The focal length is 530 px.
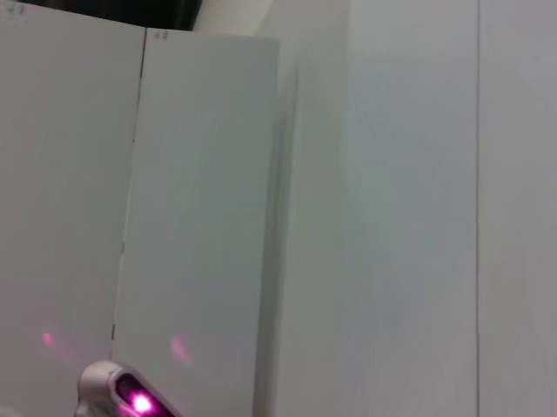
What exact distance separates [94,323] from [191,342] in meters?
0.274

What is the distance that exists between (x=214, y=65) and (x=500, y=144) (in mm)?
1057

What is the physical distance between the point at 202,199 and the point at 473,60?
3.281 ft

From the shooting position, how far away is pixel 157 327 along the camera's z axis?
4.822 feet

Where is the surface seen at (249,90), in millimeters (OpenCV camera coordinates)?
(-96, -329, 1451)

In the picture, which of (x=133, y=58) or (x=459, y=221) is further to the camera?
(x=133, y=58)

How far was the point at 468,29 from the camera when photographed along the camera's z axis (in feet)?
2.045

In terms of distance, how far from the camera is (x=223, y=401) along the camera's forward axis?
1.442 metres

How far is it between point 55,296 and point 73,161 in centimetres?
38.1

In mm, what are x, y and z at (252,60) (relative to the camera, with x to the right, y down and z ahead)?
(-87, -413, 1454)

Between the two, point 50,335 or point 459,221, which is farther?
point 50,335

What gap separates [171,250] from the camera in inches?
58.77

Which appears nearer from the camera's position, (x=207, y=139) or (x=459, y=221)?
(x=459, y=221)

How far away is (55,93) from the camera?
1.493m

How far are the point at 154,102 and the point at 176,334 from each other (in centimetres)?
65.2

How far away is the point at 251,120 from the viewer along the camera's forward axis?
1.460m

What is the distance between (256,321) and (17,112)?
885 millimetres

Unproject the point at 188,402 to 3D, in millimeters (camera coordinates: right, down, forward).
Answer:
(-261, 525, 1443)

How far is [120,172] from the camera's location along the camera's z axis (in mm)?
1512

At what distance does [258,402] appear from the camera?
1.398 meters

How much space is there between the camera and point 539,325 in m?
0.466
